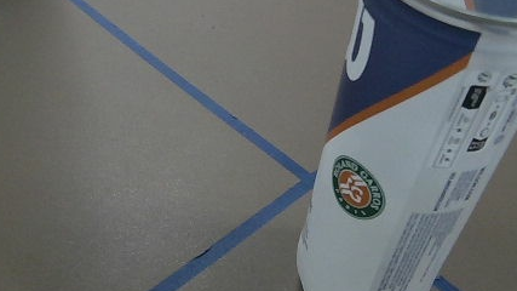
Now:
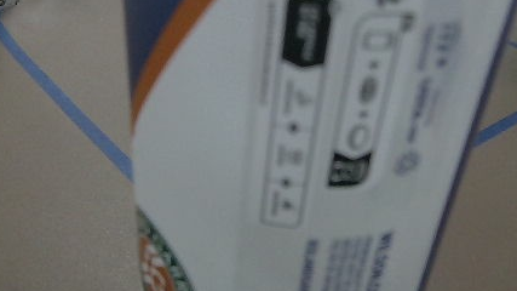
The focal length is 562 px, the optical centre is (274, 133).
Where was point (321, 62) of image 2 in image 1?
[478, 107]
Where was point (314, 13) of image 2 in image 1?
[479, 91]
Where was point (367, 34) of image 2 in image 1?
[497, 97]
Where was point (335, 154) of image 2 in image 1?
[473, 139]
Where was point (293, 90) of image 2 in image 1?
[463, 116]
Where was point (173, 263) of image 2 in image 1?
[373, 184]
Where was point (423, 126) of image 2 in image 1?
[508, 125]
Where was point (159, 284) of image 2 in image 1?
[357, 194]
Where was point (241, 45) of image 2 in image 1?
[444, 100]
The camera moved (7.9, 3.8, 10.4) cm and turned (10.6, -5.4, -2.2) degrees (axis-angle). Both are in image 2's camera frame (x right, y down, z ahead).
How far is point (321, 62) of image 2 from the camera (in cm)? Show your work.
Match in image 1: (478, 107)
Lens distortion: small
With the camera's turn undone = (478, 107) rotated by (-10.6, 5.4, 2.2) degrees = (542, 222)
Parallax in x = 542 - 321 = 221 px
Pixels from centre = 542 - 274 = 268 px
Depth = (focal length · move right - pixels from centre · move ahead) / parallax = (562 · 7.9 - 268 · 10.4) / 221 = (4439.8 - 2787.2) / 221 = 1652.6 / 221 = 7.5 cm
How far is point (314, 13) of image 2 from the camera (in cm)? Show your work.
Match in image 1: (479, 91)
Lens distortion: small
With the camera's turn undone = (479, 91) rotated by (-10.6, 5.4, 2.2) degrees = (542, 205)
Parallax in x = 542 - 314 = 228 px
Pixels from centre = 542 - 274 = 268 px
Depth = (focal length · move right - pixels from centre · move ahead) / parallax = (562 · 7.9 - 268 · 10.4) / 228 = (4439.8 - 2787.2) / 228 = 1652.6 / 228 = 7.2 cm
